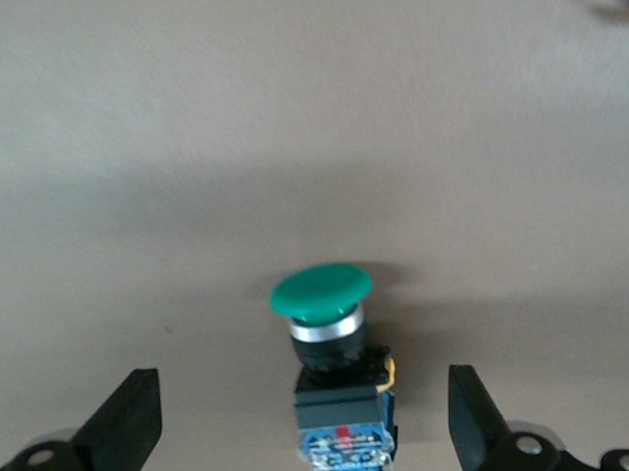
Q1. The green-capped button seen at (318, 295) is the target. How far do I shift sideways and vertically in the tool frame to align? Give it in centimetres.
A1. Right by 0.3 cm / up by 2.2 cm.

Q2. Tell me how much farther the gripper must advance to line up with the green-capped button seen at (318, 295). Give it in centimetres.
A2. Roughly 2.0 cm.

